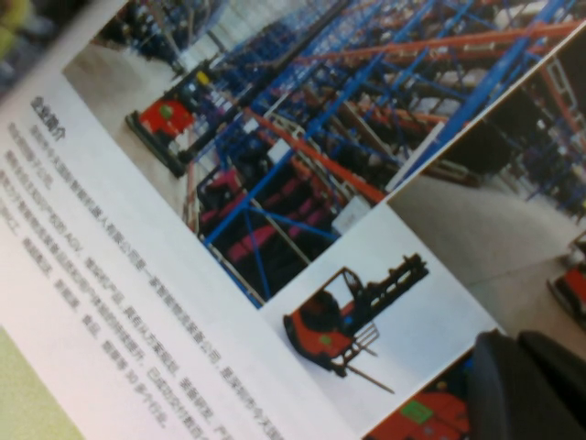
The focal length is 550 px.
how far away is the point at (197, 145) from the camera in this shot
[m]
0.147 m
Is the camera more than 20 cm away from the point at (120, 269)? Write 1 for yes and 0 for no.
0
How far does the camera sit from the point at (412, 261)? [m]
0.132 m
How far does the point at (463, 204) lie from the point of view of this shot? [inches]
5.1 in
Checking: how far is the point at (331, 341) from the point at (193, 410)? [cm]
4.0 cm
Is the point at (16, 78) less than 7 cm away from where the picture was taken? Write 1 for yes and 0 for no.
0
